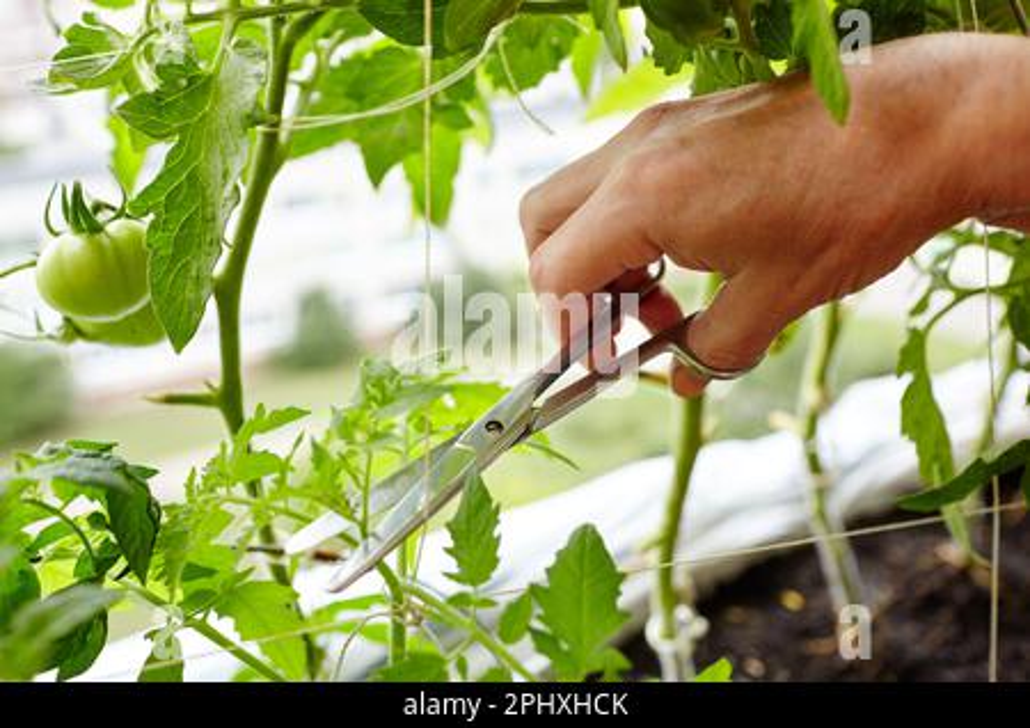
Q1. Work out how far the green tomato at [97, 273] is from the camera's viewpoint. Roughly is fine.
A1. Somewhere near 74 centimetres.

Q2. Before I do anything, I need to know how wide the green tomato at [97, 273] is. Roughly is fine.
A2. Just about 4 centimetres.

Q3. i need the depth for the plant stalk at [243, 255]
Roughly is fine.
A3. Around 79 centimetres.

